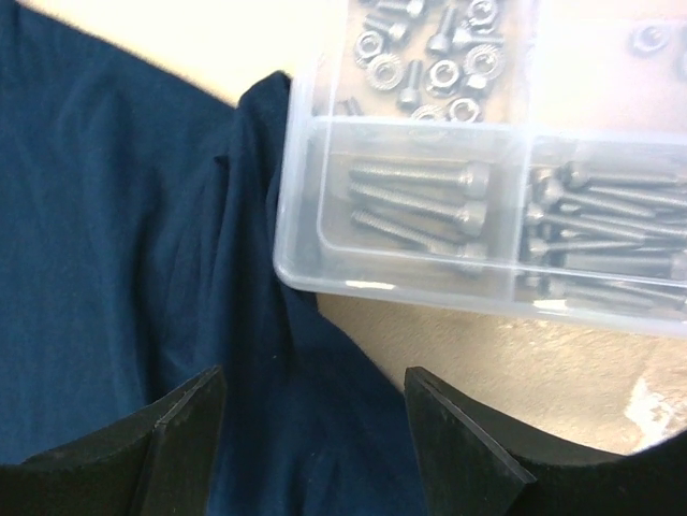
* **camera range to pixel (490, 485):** 2.9in
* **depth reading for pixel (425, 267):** 6.3in
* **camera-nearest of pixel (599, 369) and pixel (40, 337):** pixel (599, 369)
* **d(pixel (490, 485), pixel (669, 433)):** 4.7in
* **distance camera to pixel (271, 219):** 6.8in
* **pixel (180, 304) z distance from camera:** 7.1in
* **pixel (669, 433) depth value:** 6.1in
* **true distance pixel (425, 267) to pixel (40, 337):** 6.6in
